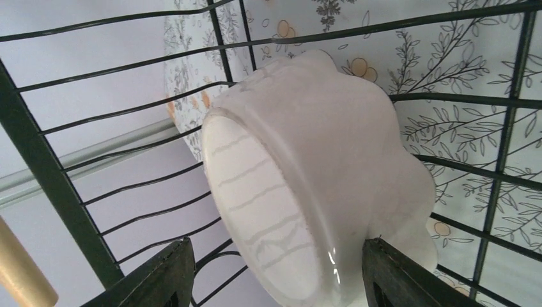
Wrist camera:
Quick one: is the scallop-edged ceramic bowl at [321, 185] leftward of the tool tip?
No.
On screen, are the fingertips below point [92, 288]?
No.
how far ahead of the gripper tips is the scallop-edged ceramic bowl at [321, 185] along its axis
About 1.0 centimetres.
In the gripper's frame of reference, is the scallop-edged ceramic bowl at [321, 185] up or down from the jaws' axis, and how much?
Up by 2.1 centimetres.
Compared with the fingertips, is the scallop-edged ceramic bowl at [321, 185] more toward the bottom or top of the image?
Top.
